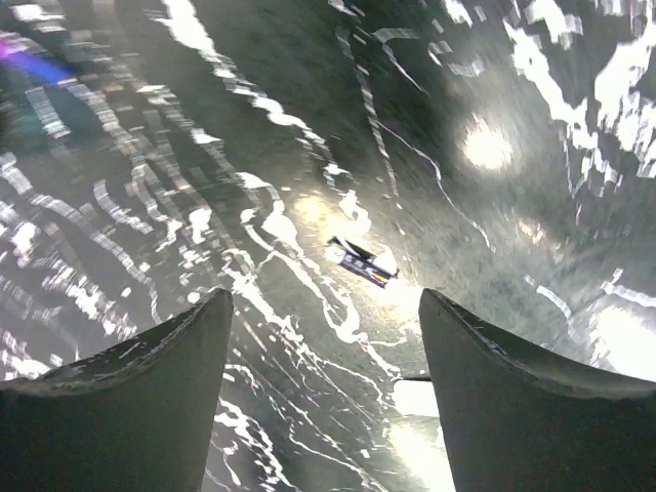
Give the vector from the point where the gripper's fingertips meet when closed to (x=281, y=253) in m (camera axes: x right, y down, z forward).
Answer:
(-0.028, -0.017, 0.084)

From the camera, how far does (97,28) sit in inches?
7.79

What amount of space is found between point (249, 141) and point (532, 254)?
0.522 ft

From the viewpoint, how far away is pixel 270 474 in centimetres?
31.8

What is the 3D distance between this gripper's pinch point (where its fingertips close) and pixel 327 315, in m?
0.098

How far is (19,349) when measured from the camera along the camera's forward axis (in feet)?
1.001

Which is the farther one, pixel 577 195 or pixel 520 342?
pixel 577 195

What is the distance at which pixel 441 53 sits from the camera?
0.178m

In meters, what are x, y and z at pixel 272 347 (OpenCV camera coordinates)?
(-0.039, 0.064, 0.263)

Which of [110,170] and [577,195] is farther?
[110,170]

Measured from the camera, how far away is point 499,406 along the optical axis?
0.270 ft

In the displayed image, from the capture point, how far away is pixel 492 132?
0.617ft

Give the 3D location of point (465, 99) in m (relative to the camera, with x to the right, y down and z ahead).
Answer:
(0.062, -0.069, 0.184)

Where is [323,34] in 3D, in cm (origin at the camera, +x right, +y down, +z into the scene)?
(-0.4, -9.9, 18.3)

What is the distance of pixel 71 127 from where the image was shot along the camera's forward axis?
22.2cm

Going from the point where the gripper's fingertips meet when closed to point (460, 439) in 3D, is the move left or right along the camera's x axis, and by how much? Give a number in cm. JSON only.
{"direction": "right", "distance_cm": 3.6}

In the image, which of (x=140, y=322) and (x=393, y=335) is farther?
(x=140, y=322)

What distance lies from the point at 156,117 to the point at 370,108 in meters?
0.114

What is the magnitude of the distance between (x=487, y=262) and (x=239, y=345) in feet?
0.539

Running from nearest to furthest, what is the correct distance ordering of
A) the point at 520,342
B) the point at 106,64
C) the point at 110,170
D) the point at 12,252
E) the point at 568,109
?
the point at 520,342, the point at 568,109, the point at 106,64, the point at 110,170, the point at 12,252

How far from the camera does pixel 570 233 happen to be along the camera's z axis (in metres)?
0.201

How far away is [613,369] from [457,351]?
0.182 meters

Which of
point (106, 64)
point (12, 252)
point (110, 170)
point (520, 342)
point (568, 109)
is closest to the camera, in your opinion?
point (520, 342)

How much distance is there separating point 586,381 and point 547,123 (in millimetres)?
152

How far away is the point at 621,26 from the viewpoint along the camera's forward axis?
6.44 inches

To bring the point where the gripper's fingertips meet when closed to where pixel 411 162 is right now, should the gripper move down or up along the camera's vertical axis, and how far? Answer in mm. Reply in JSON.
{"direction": "up", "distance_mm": 63}

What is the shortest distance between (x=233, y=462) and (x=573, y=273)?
28.2 centimetres
